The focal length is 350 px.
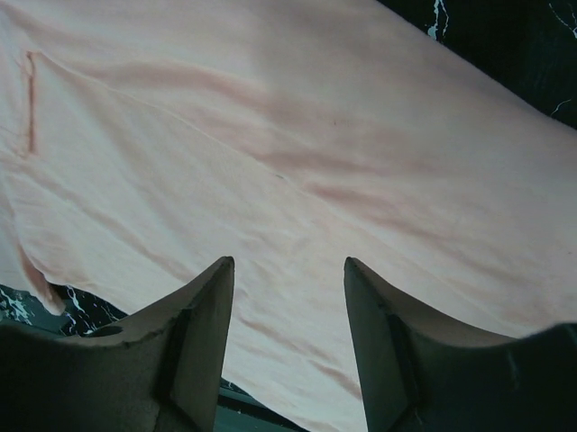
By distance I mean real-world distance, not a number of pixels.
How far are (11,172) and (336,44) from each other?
28.5 centimetres

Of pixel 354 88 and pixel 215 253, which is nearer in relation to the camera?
pixel 354 88

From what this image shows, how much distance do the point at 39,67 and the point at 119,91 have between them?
0.060 metres

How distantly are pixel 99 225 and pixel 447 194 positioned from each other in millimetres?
266

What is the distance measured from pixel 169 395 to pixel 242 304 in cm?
21.4

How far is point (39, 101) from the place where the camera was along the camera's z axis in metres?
0.239

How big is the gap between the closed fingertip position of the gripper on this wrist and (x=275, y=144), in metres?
0.078

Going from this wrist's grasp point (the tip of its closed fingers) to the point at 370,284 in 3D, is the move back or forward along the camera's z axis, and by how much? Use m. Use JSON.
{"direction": "back", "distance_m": 0.038}

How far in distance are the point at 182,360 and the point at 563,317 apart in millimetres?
210

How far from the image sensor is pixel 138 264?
30.5 cm

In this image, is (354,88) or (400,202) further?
(400,202)

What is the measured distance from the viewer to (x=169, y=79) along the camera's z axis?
19.5cm

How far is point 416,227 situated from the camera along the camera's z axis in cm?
19.4

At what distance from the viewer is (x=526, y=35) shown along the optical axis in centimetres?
13.4

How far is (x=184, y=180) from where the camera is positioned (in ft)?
0.768

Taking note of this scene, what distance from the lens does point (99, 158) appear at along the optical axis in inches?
9.83

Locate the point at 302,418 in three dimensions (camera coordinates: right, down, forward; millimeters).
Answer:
(11, 202, 355)

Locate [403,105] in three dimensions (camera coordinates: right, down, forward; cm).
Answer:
(5.1, -5.3, 16.2)

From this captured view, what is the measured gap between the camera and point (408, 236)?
19.9cm

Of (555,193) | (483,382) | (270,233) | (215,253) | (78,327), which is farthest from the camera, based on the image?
(78,327)

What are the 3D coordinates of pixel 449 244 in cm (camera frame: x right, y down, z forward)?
(8.7, 1.4, 19.3)

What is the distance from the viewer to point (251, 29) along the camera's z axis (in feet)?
0.543

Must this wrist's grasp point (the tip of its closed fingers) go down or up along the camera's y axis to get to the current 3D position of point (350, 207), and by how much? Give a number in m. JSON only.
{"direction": "up", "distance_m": 0.026}

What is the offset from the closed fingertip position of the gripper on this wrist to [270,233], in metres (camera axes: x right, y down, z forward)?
(-0.012, -0.010, 0.084)

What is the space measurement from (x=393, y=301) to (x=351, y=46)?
0.116 meters

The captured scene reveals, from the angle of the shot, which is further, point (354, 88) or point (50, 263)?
point (50, 263)

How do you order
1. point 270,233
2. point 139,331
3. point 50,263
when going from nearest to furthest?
1. point 139,331
2. point 270,233
3. point 50,263
